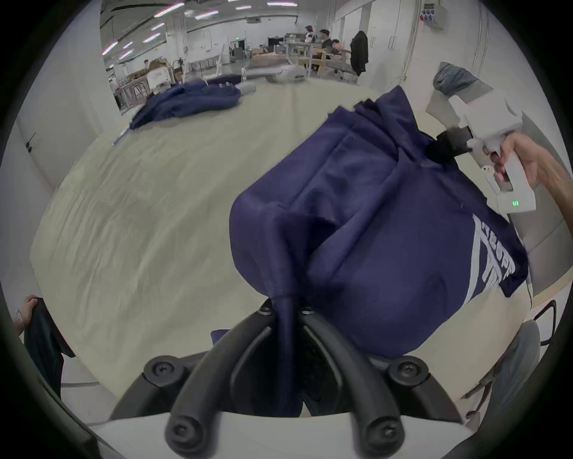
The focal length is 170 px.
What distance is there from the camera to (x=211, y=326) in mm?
111

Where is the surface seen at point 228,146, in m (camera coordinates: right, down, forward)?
(-0.087, -0.127, 0.227)

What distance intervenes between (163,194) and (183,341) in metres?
0.173

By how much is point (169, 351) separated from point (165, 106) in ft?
1.747

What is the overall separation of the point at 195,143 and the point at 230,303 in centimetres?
26.1

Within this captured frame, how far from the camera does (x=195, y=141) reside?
24.1cm

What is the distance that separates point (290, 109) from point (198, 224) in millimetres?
311

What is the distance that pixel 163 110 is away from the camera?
0.304 meters

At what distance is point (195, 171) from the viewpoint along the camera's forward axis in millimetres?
198

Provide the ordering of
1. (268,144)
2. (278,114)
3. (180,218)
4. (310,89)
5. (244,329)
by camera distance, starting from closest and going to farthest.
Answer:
(244,329)
(180,218)
(268,144)
(278,114)
(310,89)

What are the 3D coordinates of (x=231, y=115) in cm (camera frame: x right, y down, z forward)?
(-11.5, -23.9, 29.1)

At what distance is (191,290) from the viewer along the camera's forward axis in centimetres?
12.4

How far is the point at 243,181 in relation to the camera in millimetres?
187

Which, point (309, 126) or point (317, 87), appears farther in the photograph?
point (317, 87)

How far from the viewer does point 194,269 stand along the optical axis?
133mm

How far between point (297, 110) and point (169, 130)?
294 millimetres

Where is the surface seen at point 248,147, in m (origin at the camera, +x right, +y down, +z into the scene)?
(-0.056, -0.120, 0.223)

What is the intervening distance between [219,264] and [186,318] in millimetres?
56

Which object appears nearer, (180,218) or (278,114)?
(180,218)

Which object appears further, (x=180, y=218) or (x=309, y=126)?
(x=309, y=126)

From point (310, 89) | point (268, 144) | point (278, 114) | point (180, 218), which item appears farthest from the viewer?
point (310, 89)

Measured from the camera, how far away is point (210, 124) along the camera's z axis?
0.276m

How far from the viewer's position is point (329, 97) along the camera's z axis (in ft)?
1.254
